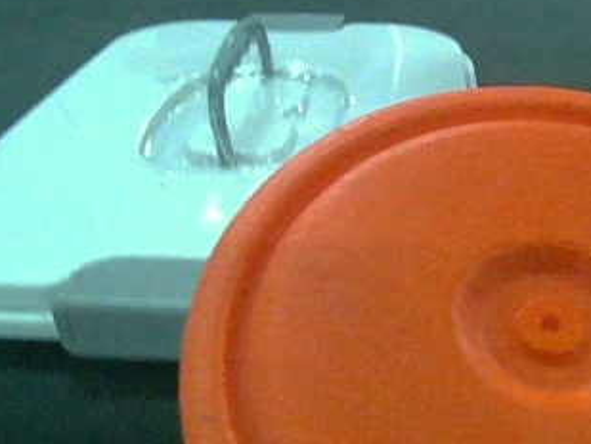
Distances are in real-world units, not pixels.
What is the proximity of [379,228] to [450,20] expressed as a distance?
602 mm

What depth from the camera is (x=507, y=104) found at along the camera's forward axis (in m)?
0.066

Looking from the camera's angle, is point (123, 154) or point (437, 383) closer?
point (437, 383)

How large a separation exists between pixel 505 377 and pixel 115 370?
0.240 meters

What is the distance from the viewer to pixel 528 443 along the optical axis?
0.058m

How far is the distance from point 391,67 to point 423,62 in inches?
0.97

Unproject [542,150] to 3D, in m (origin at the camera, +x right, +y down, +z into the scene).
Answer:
(0.021, -0.006, 0.063)

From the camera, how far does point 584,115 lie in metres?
0.065

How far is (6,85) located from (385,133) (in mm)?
505

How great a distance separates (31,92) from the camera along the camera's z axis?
1.674 ft

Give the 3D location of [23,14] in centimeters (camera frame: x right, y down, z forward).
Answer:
(-22.2, -17.2, 67.9)

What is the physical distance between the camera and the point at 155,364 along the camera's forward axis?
281 mm

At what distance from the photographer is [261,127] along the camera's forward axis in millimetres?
406

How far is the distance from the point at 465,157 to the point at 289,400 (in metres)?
0.025

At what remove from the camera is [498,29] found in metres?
0.602

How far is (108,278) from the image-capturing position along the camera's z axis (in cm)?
29.1

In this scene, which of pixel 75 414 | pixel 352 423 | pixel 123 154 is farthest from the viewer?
pixel 123 154

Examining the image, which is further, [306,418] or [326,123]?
[326,123]

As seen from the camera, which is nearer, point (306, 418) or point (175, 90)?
point (306, 418)

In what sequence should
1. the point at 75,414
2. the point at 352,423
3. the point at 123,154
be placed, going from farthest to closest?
the point at 123,154
the point at 75,414
the point at 352,423

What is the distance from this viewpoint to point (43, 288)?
0.959 ft

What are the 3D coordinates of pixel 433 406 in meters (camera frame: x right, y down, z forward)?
(0.011, 0.014, 0.059)
